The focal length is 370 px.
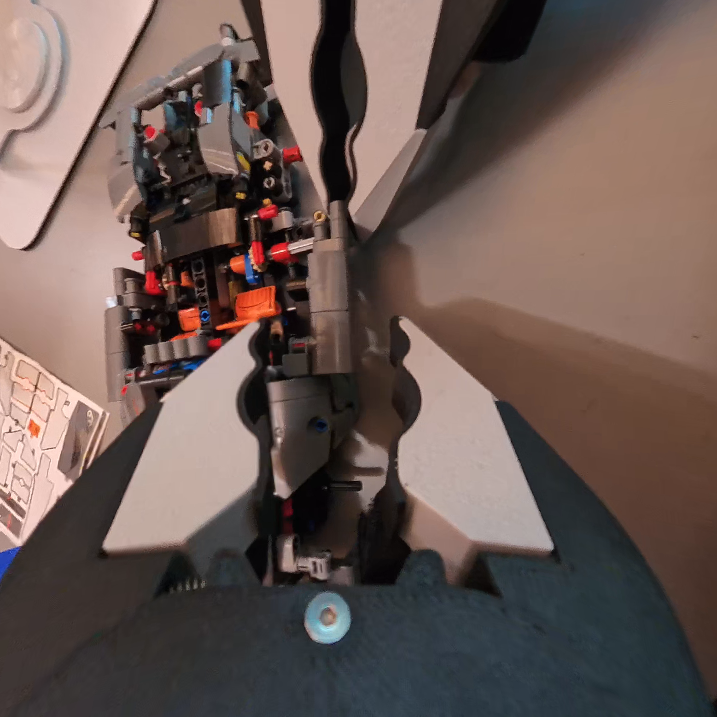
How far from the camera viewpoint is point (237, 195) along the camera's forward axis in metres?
0.162

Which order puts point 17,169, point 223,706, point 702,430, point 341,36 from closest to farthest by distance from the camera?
point 223,706 < point 341,36 < point 702,430 < point 17,169

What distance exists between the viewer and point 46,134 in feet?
0.832

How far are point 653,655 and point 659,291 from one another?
0.445 feet

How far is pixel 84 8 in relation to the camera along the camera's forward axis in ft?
0.779

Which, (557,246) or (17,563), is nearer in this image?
(17,563)

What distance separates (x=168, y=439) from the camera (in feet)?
0.256

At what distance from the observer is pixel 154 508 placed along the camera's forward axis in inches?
2.52

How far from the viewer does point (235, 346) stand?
110mm

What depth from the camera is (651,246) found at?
0.148 meters

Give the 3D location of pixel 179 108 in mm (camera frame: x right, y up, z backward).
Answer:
(-88, 121, -173)

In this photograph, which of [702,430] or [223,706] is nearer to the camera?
[223,706]

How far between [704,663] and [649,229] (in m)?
0.160

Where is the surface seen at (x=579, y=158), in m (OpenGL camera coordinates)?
(0.086, 0.079, -0.155)

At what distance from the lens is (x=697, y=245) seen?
14.4cm

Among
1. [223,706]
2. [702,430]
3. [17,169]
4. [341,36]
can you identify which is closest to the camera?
[223,706]

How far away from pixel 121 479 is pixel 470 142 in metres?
0.180

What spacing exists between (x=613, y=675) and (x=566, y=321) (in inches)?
5.16

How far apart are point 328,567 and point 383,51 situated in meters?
0.177

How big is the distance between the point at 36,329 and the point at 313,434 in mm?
266

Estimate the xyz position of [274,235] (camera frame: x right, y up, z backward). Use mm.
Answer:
(-41, 59, -174)

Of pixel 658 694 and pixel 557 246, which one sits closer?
pixel 658 694

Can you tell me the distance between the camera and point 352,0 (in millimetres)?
103
